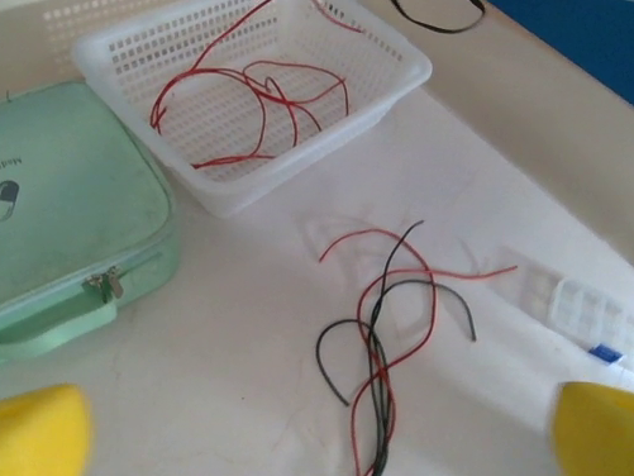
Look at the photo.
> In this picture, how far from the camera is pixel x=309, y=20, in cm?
68.5 cm
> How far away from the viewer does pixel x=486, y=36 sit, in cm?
69.2 cm
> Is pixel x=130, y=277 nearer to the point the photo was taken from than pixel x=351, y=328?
yep
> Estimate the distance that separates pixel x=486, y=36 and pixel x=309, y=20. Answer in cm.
25.0 cm
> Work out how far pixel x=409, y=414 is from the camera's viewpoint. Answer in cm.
46.5 cm
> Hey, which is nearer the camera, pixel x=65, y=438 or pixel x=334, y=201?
pixel x=65, y=438
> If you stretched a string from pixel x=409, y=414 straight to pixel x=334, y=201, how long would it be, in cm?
24.9 cm
